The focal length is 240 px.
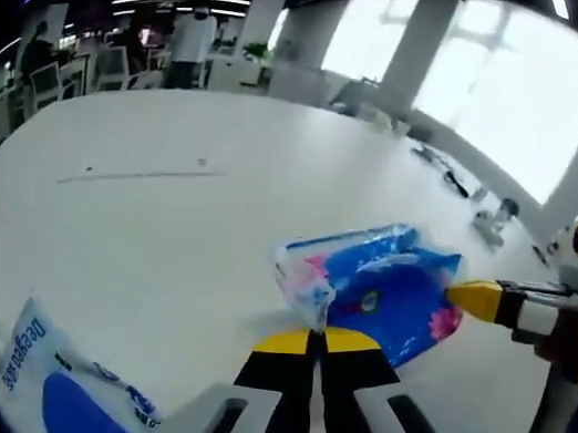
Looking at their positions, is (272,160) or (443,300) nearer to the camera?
(443,300)

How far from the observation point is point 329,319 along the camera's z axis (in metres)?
0.12

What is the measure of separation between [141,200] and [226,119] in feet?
1.20

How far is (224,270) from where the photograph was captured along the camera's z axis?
21.9cm

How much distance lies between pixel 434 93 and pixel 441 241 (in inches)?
94.55

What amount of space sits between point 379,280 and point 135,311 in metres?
0.20

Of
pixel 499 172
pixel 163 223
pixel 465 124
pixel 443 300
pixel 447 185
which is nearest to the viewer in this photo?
pixel 443 300

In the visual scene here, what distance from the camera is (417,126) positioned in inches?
85.17

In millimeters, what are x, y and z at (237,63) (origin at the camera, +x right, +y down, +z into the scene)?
(-678, -1913, 2446)

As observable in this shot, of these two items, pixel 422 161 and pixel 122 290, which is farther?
pixel 422 161

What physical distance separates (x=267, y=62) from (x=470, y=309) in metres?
3.47

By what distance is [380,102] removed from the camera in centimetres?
210.7

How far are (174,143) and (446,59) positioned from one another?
8.958 ft

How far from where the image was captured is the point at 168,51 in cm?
176.0

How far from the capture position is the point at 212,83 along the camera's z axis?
8.191ft

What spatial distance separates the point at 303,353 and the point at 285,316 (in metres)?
0.12

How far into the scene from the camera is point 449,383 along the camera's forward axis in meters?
0.16

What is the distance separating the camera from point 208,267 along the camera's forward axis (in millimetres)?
216

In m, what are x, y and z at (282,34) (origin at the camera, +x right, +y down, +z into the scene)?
(-0.255, -4.570, 4.611)

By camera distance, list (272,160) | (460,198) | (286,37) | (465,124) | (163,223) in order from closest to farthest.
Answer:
(163,223) → (272,160) → (460,198) → (465,124) → (286,37)

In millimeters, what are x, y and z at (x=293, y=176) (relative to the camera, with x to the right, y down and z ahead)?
(8, -68, 399)

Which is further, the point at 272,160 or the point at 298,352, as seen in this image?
the point at 272,160

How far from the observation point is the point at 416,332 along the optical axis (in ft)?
0.44
